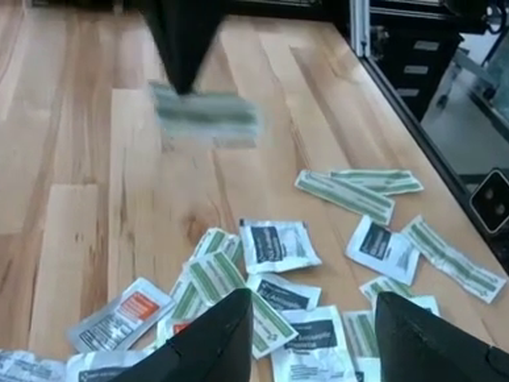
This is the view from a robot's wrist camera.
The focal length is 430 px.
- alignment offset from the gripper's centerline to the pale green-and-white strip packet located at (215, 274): 6 centimeters to the left and 7 centimeters down.
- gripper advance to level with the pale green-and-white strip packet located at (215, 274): 18 centimeters.
